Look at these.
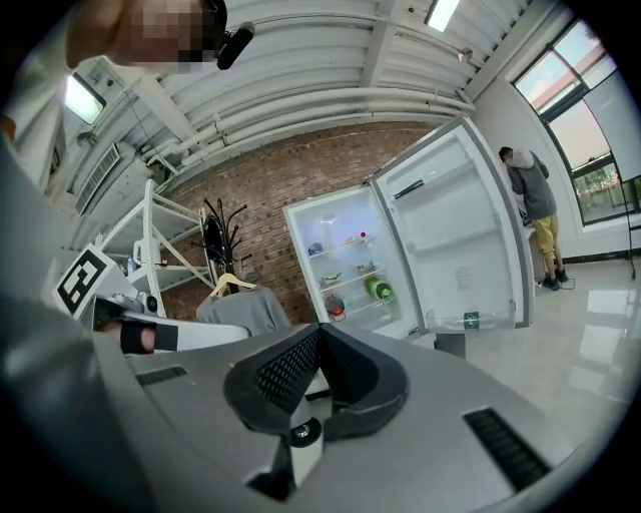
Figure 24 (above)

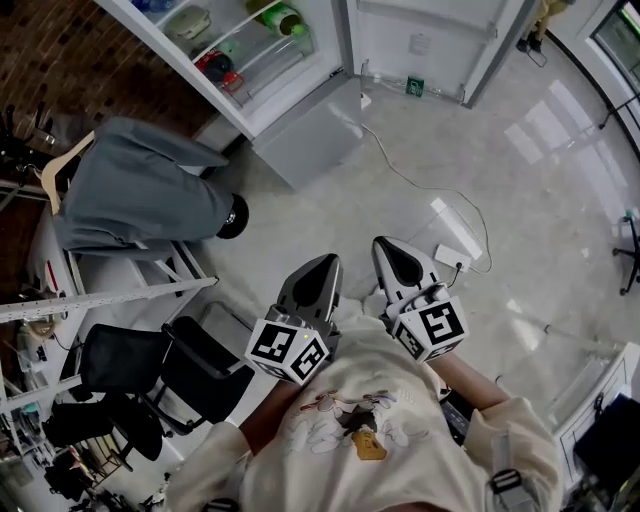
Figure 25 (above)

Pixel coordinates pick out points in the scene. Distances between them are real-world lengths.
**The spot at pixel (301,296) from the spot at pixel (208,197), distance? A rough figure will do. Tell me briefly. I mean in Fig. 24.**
Approximately 1297 mm.

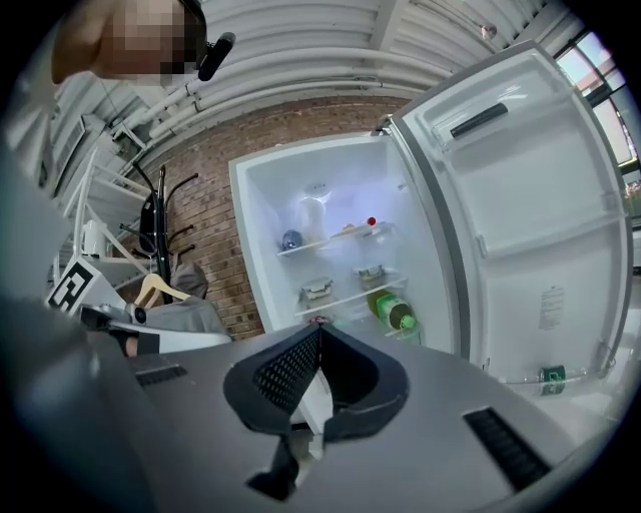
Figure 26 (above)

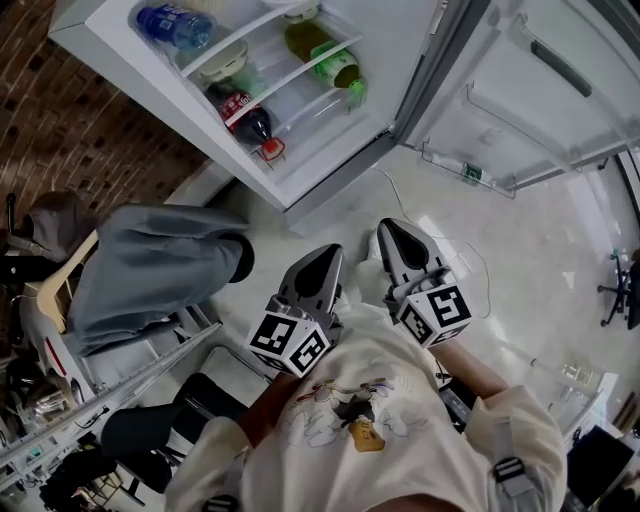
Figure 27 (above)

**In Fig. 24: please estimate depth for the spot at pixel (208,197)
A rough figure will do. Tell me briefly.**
The spot at pixel (208,197) sits about 1234 mm away.

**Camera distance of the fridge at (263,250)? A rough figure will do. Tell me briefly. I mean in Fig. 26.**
Approximately 351 mm.

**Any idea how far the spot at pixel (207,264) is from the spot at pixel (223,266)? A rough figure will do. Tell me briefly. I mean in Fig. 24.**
Roughly 497 mm.

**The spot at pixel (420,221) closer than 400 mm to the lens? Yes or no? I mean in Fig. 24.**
no

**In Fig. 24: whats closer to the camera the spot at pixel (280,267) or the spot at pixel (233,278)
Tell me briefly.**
The spot at pixel (233,278) is in front.

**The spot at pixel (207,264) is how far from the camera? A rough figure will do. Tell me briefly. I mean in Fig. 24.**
1100 mm or so.

